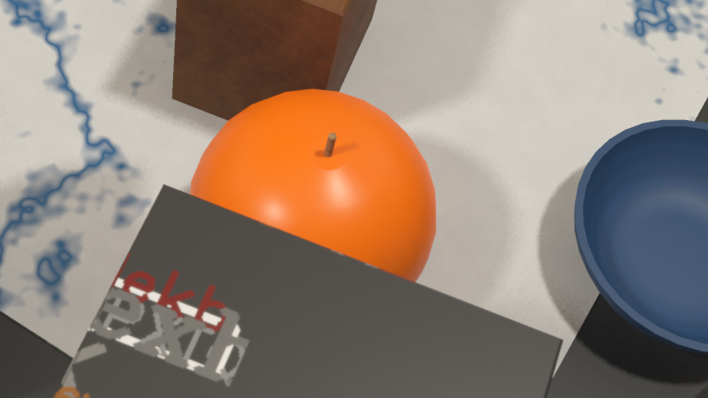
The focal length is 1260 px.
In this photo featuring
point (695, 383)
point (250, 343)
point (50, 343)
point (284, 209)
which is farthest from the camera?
point (695, 383)

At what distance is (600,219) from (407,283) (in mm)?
211

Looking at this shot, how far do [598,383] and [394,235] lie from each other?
0.109 meters

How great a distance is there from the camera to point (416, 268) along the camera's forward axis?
400 millimetres

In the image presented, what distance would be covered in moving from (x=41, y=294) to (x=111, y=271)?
0.082 feet

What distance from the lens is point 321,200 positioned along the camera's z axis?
0.376 meters

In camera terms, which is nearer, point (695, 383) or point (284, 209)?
point (284, 209)

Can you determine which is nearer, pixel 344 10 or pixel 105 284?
pixel 344 10

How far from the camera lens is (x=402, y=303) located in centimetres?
26.8

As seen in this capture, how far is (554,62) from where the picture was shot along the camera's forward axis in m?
0.509

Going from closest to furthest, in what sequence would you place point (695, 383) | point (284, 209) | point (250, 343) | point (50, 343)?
point (250, 343) → point (284, 209) → point (50, 343) → point (695, 383)

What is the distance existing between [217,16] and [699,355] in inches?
8.28

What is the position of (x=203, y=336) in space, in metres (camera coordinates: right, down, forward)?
(-0.031, 0.028, 0.258)

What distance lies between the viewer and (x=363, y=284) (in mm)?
269

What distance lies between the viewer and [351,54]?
0.475m

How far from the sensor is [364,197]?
0.379m

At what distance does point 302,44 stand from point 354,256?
8.0cm

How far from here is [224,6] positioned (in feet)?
1.360

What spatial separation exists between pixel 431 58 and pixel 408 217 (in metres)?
0.129

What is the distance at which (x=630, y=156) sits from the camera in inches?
18.58

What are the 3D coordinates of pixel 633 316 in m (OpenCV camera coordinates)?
(0.095, 0.040, 0.427)

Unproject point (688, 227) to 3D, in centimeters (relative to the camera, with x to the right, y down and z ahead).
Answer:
(12.6, 1.1, 47.5)
